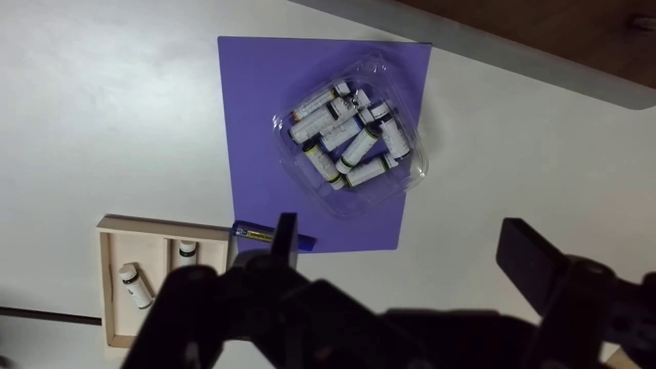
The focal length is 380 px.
(1) Checking: how far is the purple sheet @ (262,76) from my camera right now, in inches?
Solution: 18.4
(2) Depth estimate for point (397,75), please. I need it in inches.
Solution: 19.1
(3) Kindly provide the distance between the purple sheet @ (262,76) and point (512,20). I need it in inches.
Solution: 49.3
(4) I'd like the distance from the camera to point (75,239). I need it in inches.
Solution: 21.9
(5) How far apart, point to point, are point (186,302) and point (397,75), in inches?
Solution: 17.4
(6) Between point (463,100) and point (61,139), what's the distance, in inches?
Solution: 20.8
(7) Tell which is farther away: point (512,20) or point (431,211).
Solution: point (512,20)
